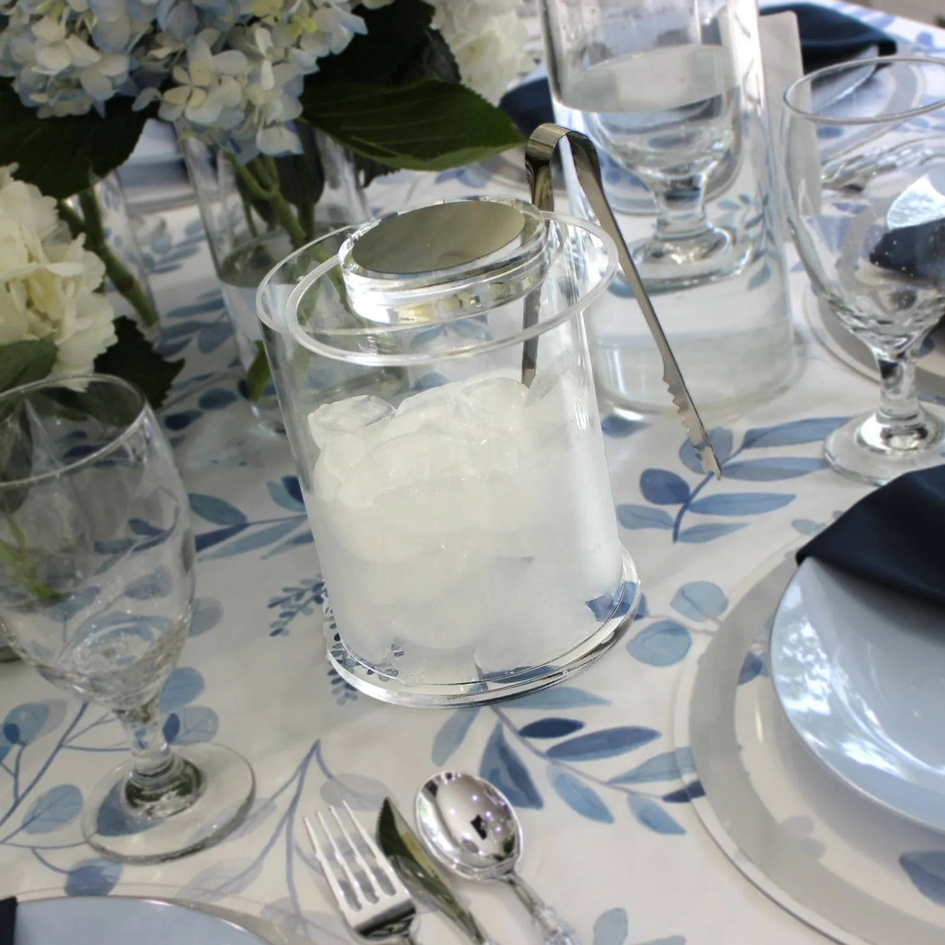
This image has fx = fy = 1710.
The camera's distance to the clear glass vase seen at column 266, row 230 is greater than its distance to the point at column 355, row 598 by 323 millimetres.
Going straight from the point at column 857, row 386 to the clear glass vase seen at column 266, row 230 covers 311 millimetres.
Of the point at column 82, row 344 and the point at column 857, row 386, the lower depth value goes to the point at column 82, row 344.
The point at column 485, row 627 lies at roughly 541 millimetres from the camera.
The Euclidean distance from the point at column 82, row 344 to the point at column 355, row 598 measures 241 millimetres.
